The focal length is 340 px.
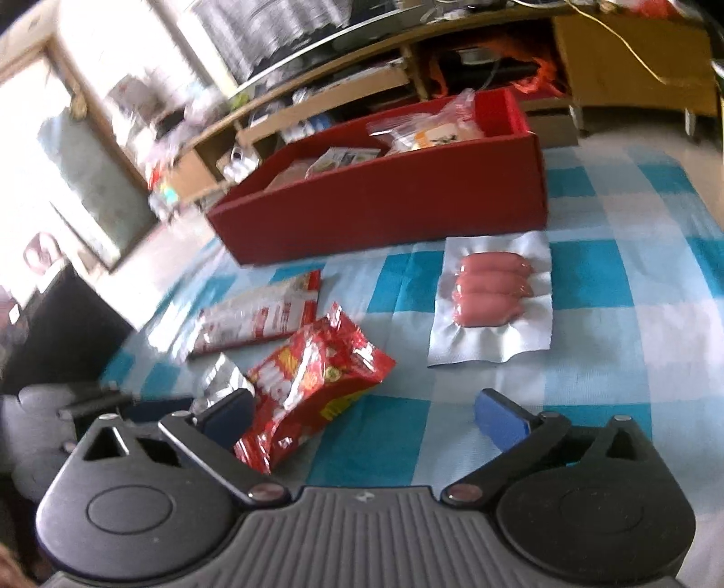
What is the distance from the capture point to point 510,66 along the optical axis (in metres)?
0.624

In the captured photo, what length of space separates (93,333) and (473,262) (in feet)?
1.518

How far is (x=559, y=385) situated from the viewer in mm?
134

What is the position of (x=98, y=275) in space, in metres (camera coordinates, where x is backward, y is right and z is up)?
(-2.110, -2.192, 0.325)

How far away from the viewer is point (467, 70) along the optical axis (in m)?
0.689

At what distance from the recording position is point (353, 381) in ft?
0.496

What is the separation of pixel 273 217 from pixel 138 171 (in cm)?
264.0

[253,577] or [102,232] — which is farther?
[102,232]

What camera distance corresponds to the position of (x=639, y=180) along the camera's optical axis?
0.186 metres

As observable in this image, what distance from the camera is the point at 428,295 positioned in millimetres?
200

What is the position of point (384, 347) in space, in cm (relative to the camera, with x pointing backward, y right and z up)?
(-19.0, 1.0, -1.8)

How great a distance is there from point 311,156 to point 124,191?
2.690m

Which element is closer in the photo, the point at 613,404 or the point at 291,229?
the point at 613,404

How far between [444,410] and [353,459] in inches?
1.96

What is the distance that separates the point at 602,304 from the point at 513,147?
0.329 ft

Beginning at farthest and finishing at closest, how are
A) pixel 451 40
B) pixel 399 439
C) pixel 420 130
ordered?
pixel 451 40 > pixel 420 130 > pixel 399 439

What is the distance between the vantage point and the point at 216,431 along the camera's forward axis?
9.4 centimetres

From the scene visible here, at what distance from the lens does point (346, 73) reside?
0.780 meters

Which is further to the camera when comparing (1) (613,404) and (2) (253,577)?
(1) (613,404)

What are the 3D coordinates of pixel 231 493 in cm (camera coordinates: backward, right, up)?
(-5.6, -2.6, -3.5)

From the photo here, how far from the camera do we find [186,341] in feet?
0.929

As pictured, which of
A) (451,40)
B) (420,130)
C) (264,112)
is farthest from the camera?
(264,112)

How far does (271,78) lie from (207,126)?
35.1 cm
